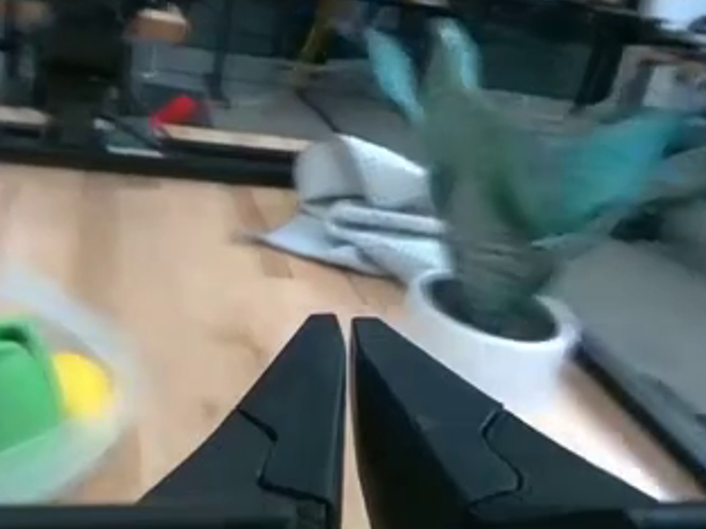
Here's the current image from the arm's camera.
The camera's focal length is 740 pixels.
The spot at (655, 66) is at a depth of 3.7 m.
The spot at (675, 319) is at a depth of 2.7 m.
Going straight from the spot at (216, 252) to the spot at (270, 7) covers 3.8 m.
